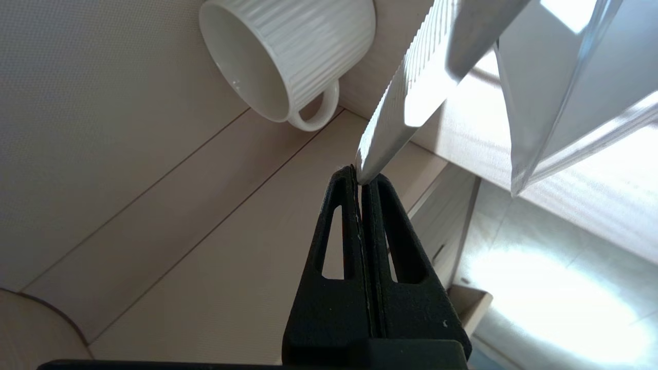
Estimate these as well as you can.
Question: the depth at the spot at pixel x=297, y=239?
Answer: Depth: 289 millimeters.

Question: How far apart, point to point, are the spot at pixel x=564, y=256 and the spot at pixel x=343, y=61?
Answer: Looks like 1556 millimeters.

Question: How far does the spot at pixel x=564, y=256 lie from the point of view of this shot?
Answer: 1394 millimeters, roughly.

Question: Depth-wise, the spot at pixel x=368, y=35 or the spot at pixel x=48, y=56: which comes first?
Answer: The spot at pixel x=48, y=56 is nearer.

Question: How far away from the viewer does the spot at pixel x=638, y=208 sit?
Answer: Depth: 209 millimeters.

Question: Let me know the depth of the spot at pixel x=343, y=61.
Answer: 241 millimeters from the camera.

